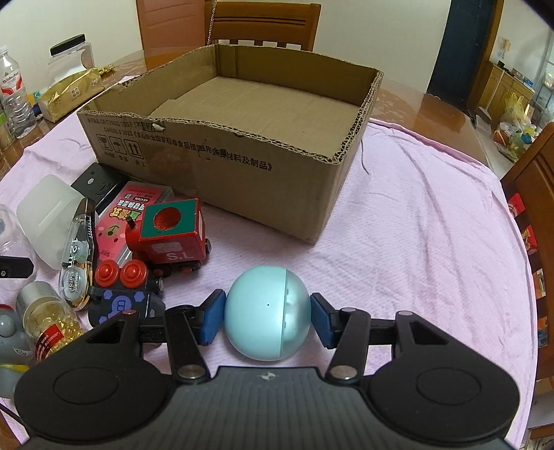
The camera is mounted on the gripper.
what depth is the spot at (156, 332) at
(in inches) 3.5 inches
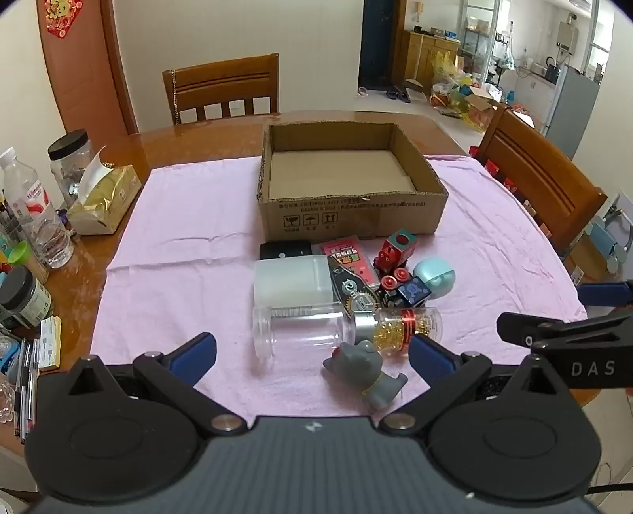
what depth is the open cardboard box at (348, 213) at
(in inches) 14.7 inches
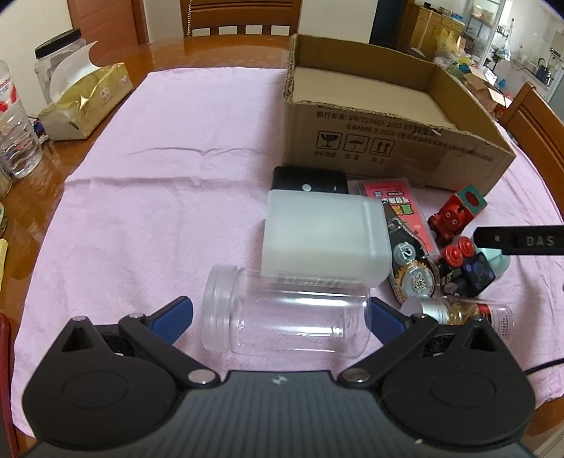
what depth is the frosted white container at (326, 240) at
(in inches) 6.5 inches
